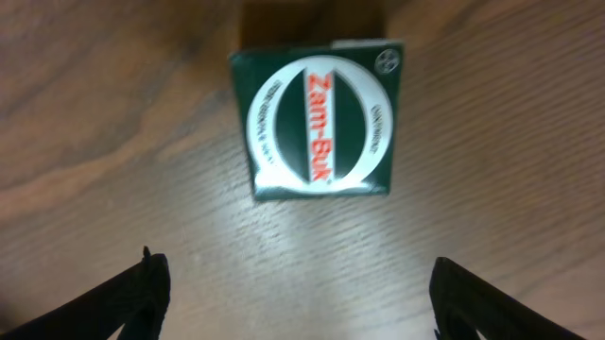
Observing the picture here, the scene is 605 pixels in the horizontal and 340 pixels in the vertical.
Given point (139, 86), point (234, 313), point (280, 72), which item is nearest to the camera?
point (280, 72)

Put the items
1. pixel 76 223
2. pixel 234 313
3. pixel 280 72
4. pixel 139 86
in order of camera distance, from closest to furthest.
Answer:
pixel 280 72, pixel 139 86, pixel 76 223, pixel 234 313

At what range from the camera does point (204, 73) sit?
13.4 cm

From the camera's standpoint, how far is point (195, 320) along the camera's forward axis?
0.203 metres

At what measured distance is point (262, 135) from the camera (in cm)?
11.9

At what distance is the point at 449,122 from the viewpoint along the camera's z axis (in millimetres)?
145

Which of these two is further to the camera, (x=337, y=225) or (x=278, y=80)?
(x=337, y=225)

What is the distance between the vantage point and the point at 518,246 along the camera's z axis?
7.05 inches

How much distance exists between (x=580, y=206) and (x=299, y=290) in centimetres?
16.7

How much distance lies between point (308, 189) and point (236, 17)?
0.076 m

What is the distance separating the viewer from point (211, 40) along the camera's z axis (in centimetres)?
12.8

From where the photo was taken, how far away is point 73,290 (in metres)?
0.190

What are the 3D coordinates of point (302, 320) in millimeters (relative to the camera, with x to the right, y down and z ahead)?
(2, 102, 205)

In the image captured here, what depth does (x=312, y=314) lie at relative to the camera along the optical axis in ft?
0.664

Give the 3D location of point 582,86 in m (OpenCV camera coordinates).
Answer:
(0.129, -0.037, 0.138)

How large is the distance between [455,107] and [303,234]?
0.331 ft

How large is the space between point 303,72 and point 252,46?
1.31 inches

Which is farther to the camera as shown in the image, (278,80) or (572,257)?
(572,257)

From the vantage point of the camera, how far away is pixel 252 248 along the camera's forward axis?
0.177m

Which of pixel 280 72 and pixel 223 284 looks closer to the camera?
pixel 280 72

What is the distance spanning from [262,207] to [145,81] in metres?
0.082

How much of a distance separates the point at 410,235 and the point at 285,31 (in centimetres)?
12.7

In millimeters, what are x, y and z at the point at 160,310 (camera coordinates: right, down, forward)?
(-39, 40, 85)
